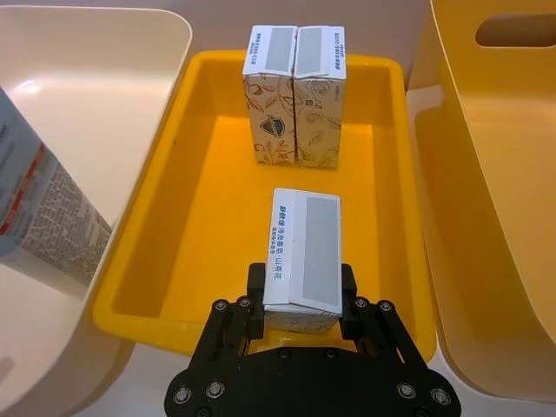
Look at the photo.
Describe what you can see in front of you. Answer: A black gripper is holding a small printed carton over a bright yellow-orange bin, and two similar cartons stand side by side at the far end of that bin. To the left is a cream-coloured bin with a printed container in it, and to the right is part of a lighter yellow bin with a handle slot.
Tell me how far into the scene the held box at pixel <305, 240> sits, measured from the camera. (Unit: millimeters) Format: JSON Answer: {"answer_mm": 160}
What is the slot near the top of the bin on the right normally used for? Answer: Gripping and carrying the bin
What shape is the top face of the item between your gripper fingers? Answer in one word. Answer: Rectangular
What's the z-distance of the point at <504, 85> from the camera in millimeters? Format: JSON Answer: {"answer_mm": 338}
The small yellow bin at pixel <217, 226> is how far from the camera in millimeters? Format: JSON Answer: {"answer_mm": 285}
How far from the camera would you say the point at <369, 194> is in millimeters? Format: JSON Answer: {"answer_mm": 296}
